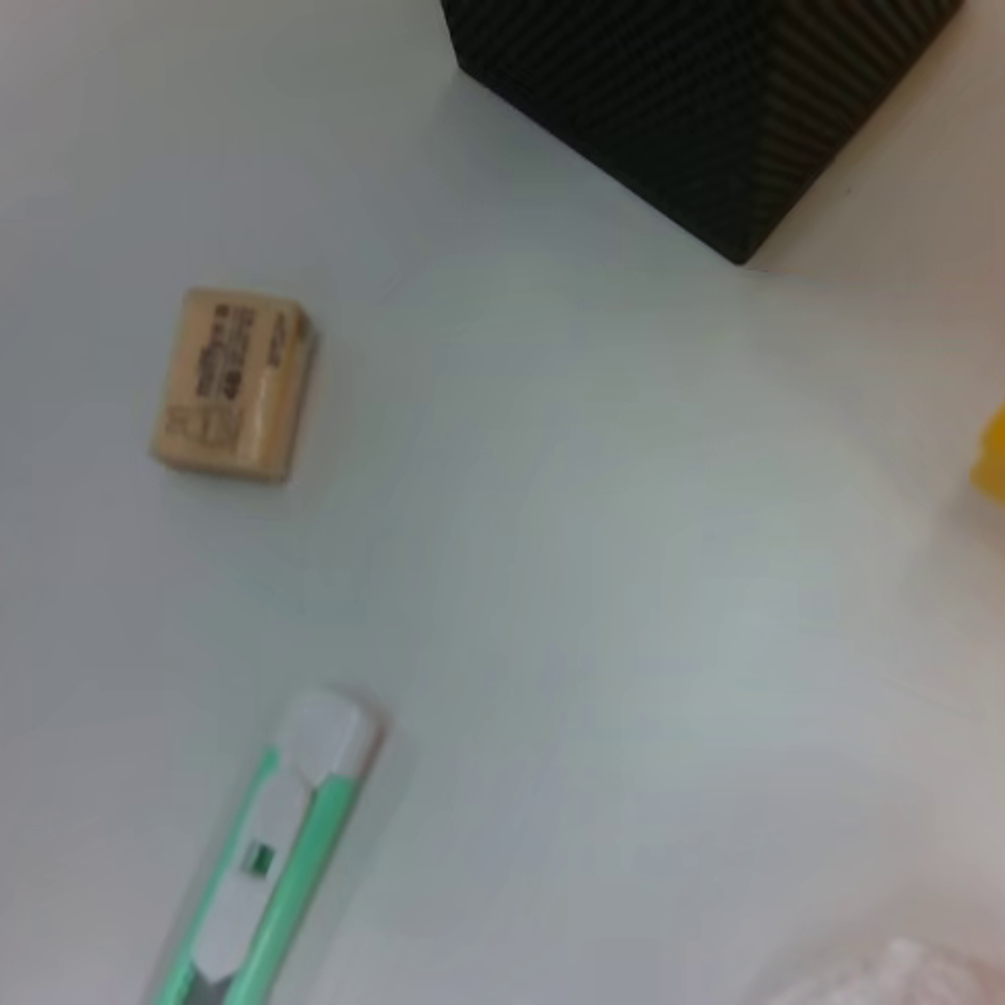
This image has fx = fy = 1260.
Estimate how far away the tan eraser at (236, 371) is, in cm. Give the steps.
True span ≈ 3.3 cm
Edge pixels: (217, 472), (251, 293)
Apparent span = sqrt((251 - 217)^2 + (472 - 293)^2) = 182 px
Distance = focal length * true span / apparent span = 1260 * 3.3 / 182 = 22.8 cm
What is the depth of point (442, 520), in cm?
22.8
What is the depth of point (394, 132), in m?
0.25
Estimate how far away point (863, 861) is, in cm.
20.9
